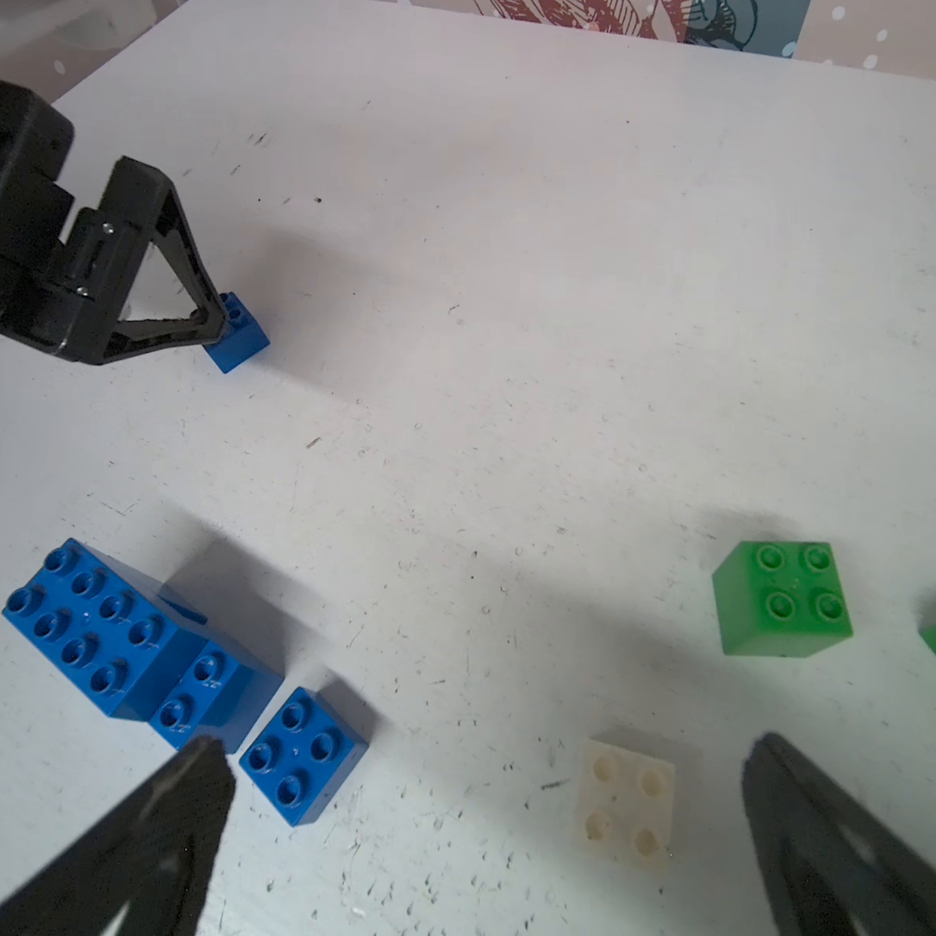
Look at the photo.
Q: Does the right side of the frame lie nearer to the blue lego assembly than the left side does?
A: No
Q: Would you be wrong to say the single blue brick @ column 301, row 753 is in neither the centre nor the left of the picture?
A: Yes
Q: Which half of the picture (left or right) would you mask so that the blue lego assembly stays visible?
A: Right
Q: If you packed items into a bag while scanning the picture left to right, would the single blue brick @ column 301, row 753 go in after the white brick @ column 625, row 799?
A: No
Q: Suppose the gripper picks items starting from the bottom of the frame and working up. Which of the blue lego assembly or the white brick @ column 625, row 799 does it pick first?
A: The white brick
